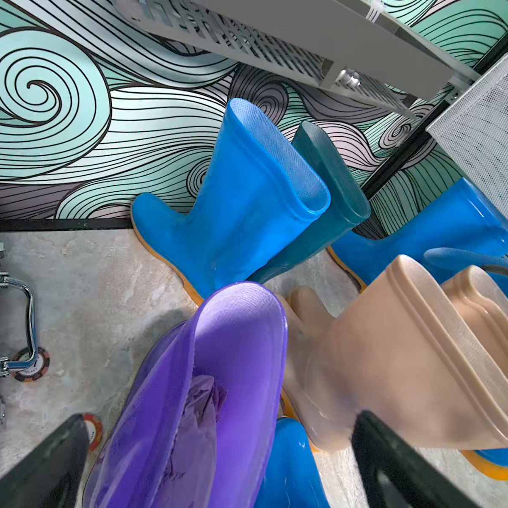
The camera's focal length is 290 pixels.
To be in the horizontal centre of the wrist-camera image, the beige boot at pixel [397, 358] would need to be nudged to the left.
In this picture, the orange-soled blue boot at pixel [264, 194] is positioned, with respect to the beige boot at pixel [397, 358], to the left.
